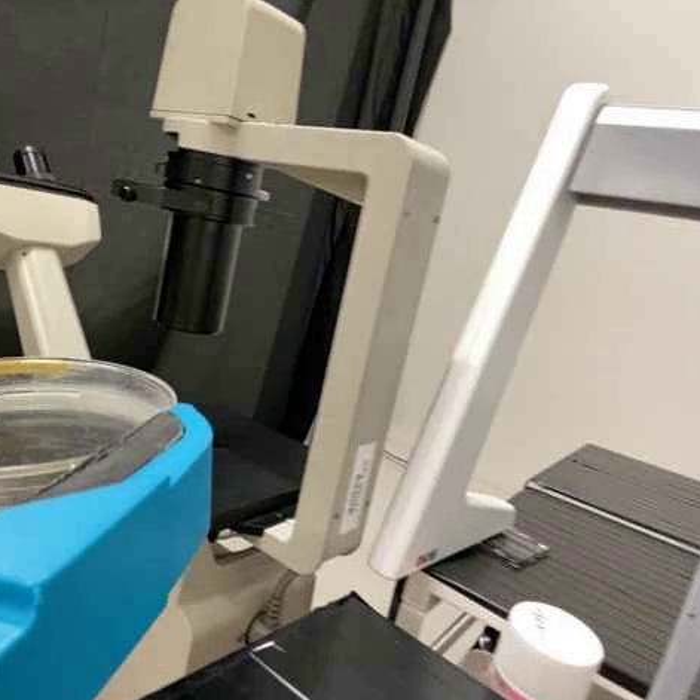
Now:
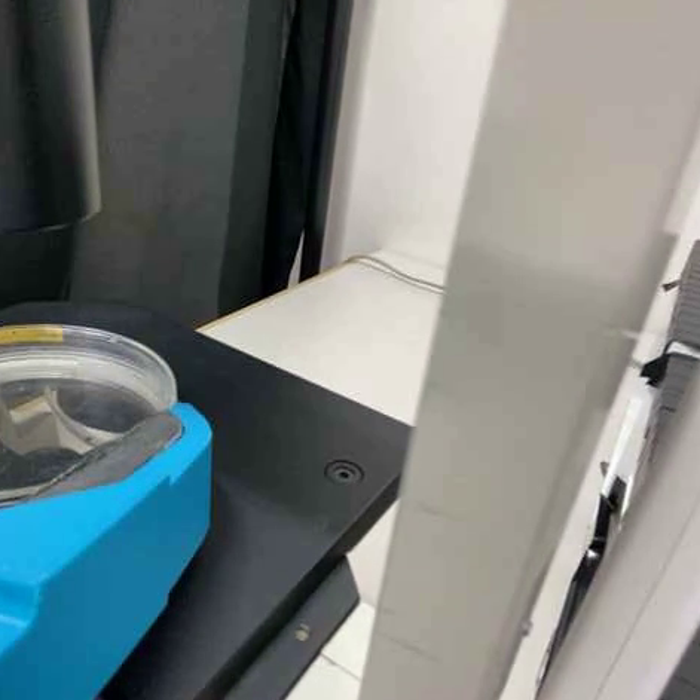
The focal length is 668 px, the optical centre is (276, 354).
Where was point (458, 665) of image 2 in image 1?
[331, 476]
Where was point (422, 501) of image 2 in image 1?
[324, 414]
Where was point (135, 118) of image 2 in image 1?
hidden
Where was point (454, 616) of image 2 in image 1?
[330, 456]
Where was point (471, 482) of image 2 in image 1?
[337, 404]
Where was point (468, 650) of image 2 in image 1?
[334, 468]
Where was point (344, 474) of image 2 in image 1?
hidden
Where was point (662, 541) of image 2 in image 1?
[417, 464]
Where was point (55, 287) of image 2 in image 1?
hidden
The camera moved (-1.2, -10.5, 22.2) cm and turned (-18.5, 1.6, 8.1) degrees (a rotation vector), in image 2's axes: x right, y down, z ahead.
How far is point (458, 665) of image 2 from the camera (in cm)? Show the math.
In image 1: (331, 476)
Lens distortion: small
Corrected for the turn = (331, 476) rotated by (18.5, -1.6, -8.1) degrees = (313, 251)
Shift in y = 251 - 665 = -414 px
Pixels from centre = 251 - 354 = -103 px
Depth = (focal length · move down - pixels from centre · move ahead) / shift = (668 · (-10.5) - (-103) · 22.2) / (-414) = (-7014 - (-2286.6)) / (-414) = -4727.4 / (-414) = 11.4 cm
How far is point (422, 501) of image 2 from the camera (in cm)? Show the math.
In image 1: (324, 414)
Lens distortion: small
Corrected for the turn = (324, 414) rotated by (18.5, -1.6, -8.1) degrees = (299, 190)
Shift in y = 190 - 501 = -311 px
Pixels from centre = 190 - 354 = -164 px
Depth = (focal length · move down - pixels from centre · move ahead) / shift = (668 · (-10.5) - (-164) · 22.2) / (-311) = (-7014 - (-3640.8)) / (-311) = -3373.2 / (-311) = 10.8 cm
